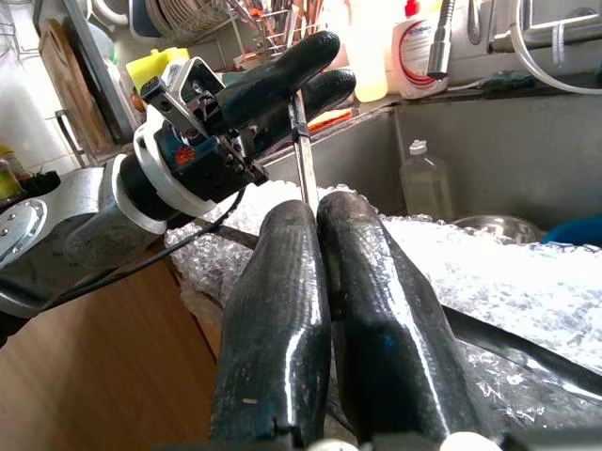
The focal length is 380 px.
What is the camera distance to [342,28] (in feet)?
2.441

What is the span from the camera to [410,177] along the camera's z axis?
668mm

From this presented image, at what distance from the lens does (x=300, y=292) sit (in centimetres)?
6.0

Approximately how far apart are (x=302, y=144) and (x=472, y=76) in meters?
0.613

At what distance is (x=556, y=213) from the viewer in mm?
551

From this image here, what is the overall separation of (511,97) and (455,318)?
1.580 feet

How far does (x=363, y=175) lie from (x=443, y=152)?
0.145 metres

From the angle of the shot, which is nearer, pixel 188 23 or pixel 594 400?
pixel 594 400

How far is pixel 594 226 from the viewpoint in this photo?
484 mm

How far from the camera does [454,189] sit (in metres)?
0.652

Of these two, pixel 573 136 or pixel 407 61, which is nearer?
pixel 573 136

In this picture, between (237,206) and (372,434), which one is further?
(237,206)

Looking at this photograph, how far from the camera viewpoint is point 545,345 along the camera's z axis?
0.474 ft

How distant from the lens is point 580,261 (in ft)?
0.519

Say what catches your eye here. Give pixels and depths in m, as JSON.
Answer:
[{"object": "utensil", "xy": [301, 156], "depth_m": 0.131}]

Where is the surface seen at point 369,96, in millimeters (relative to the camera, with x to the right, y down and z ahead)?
(143, -264, 771)

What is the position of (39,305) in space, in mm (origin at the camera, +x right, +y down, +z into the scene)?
(-171, 53, 246)

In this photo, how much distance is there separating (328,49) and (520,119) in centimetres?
47.0
